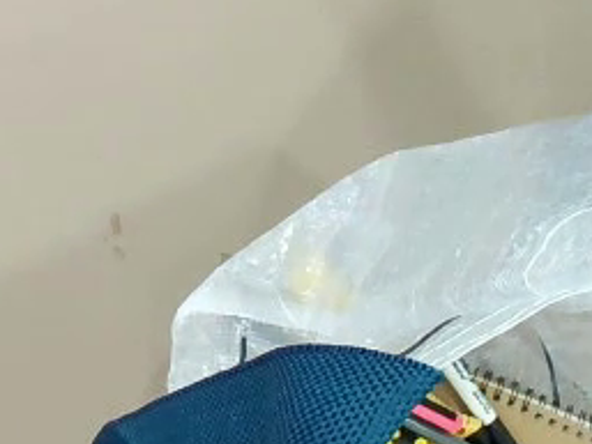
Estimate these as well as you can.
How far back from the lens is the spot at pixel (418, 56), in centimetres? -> 45.2
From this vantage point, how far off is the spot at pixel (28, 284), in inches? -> 15.1
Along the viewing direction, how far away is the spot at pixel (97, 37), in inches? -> 15.9
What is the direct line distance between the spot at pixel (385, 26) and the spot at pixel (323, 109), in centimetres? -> 6.1
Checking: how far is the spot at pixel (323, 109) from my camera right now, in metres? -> 0.435
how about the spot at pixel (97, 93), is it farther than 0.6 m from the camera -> no
